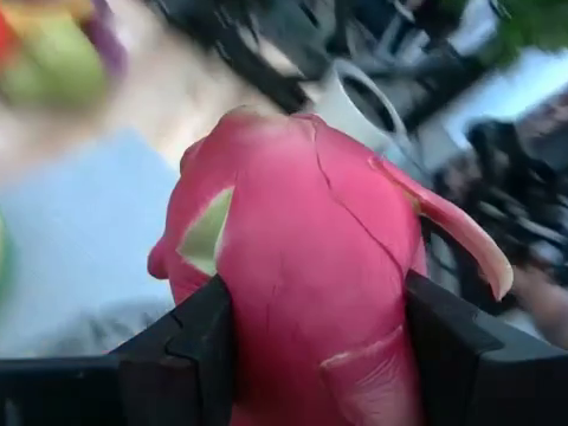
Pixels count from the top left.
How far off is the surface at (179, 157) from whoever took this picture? I'd estimate 0.439 m.
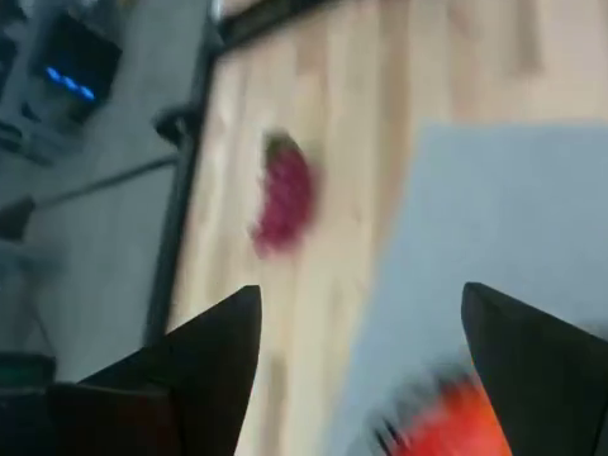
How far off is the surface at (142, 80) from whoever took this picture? I'd estimate 2.975 m.
